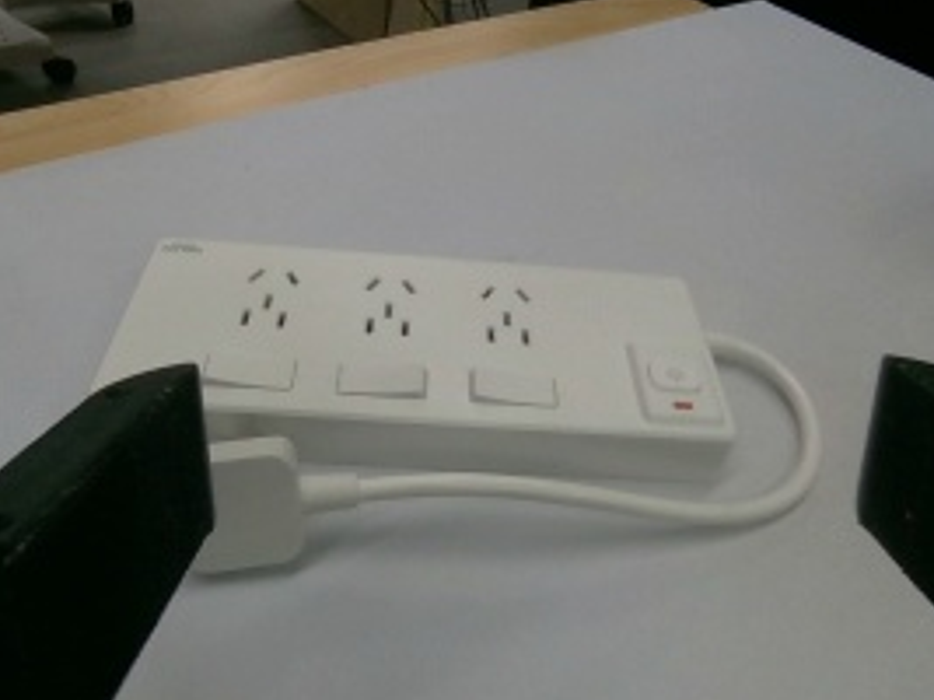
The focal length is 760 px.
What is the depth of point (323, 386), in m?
0.250
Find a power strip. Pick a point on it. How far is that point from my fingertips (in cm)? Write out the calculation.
Where the fingertips would meet: at (524, 393), depth: about 11.2 cm
Power strip: at (421, 362), depth: about 26.2 cm
Forward = object depth - fingertip depth = 26.2 - 11.2 = 15.0 cm
Right of the fingertips: about -2.1 cm
Down from the fingertips: about -0.2 cm
Straight-line distance = sqrt(forward^2 + right^2 + down^2) = sqrt(15.0^2 + (-2.1)^2 + (-0.2)^2) = 15.1 cm
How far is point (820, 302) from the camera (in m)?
0.350
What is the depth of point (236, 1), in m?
2.125
